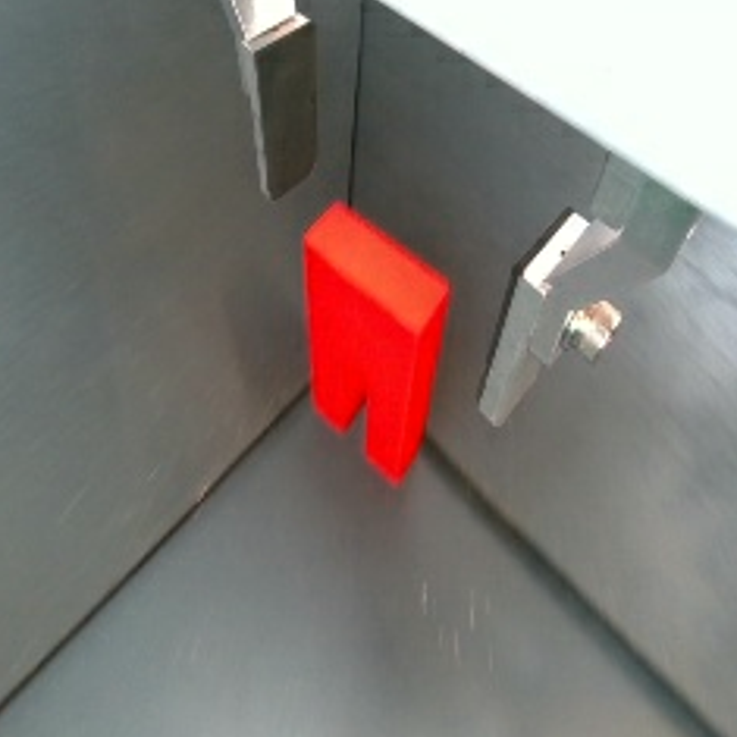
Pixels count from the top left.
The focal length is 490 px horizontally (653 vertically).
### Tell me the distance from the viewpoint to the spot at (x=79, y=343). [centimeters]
22 centimeters

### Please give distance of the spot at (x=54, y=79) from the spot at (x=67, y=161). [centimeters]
3 centimeters

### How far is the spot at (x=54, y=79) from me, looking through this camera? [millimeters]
212 millimeters

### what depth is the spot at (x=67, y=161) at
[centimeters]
22 centimeters

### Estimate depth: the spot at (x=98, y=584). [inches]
9 inches

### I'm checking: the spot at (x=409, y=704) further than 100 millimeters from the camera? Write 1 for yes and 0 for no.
1

